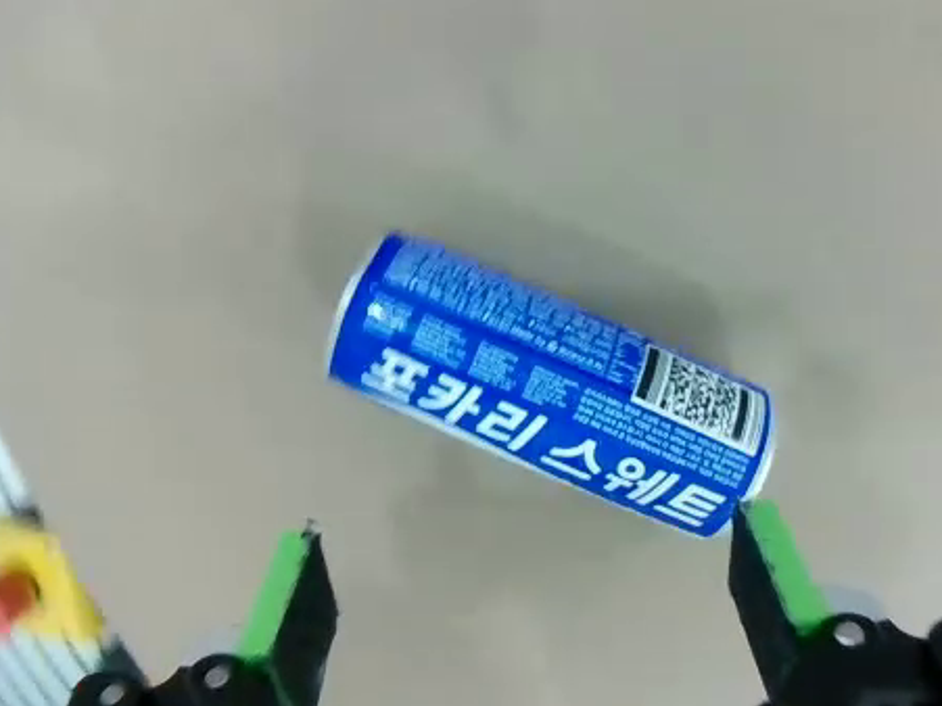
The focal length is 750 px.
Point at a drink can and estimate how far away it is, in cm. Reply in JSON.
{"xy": [552, 412], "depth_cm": 20.0}
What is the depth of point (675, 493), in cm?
20.3
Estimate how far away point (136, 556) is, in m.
0.266
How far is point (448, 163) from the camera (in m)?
0.252
